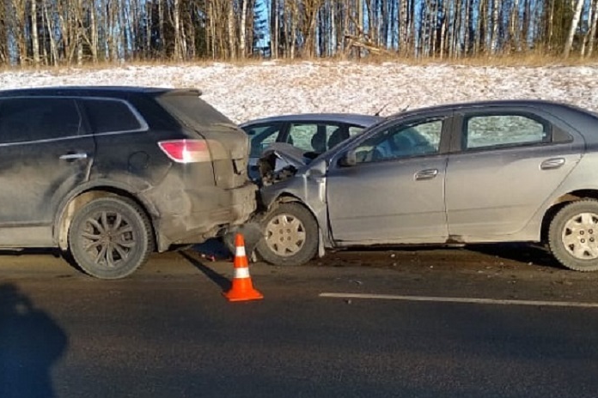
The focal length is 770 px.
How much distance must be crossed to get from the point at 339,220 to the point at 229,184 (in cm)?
123

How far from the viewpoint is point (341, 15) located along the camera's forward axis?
36.6 meters

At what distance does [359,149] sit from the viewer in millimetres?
8156

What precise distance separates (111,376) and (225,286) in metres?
2.54

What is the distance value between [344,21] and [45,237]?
3058 cm

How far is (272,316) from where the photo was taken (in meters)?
6.21

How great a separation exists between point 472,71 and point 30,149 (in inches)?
754

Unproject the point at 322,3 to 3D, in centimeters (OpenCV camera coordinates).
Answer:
(103, -870, 3434)

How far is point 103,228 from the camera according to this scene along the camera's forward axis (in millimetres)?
7425

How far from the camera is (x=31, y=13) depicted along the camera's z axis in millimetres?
35671

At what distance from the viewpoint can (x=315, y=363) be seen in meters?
5.09

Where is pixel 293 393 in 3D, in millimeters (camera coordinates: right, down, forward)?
(-35, 1142, 4567)

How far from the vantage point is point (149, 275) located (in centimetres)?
783

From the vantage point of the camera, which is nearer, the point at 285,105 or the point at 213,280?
the point at 213,280

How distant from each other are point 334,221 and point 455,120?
5.25ft

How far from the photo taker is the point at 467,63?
25.9 m

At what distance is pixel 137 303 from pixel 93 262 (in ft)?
3.34

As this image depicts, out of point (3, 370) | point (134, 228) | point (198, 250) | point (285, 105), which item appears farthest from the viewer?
point (285, 105)

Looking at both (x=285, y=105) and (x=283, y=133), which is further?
(x=285, y=105)

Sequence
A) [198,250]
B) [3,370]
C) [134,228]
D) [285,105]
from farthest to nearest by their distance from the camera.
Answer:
[285,105]
[198,250]
[134,228]
[3,370]

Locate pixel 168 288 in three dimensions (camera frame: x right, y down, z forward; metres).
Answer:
(-1.23, 0.85, 7.27)

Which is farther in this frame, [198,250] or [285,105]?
[285,105]

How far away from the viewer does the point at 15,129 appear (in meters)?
7.57
